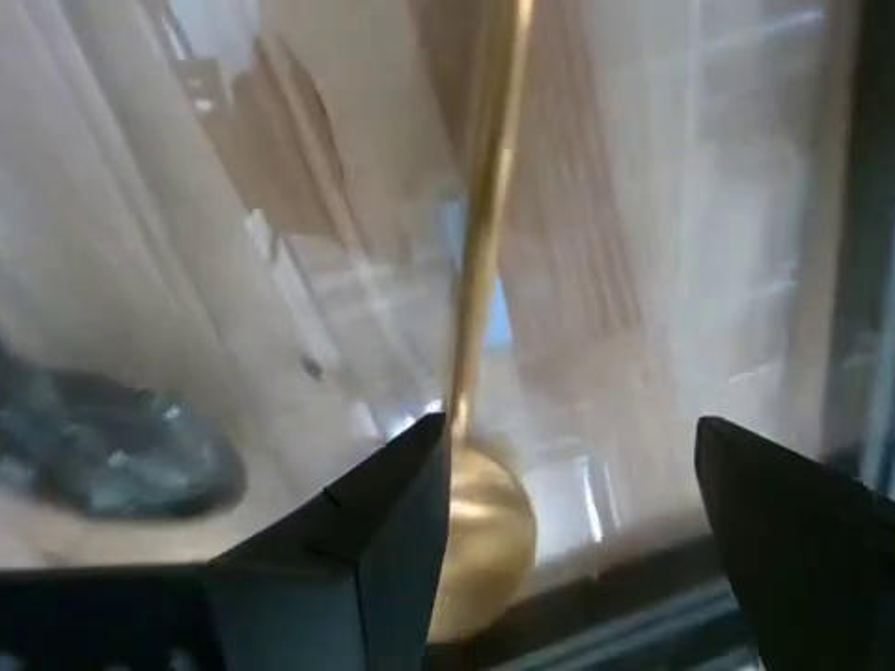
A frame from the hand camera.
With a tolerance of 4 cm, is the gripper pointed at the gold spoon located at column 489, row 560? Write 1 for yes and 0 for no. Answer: 0
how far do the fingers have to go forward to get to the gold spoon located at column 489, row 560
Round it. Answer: Around 6 cm to go.
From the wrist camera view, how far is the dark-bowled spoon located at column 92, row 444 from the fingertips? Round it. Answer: About 12 cm from the dark-bowled spoon located at column 92, row 444.
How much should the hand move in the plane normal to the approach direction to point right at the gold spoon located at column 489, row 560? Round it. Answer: To line the gripper up with the gold spoon located at column 489, row 560 in its own frame, it should move 2 cm left and 8 cm down.
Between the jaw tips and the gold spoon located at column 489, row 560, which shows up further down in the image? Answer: In the image, the gold spoon located at column 489, row 560 appears further down.
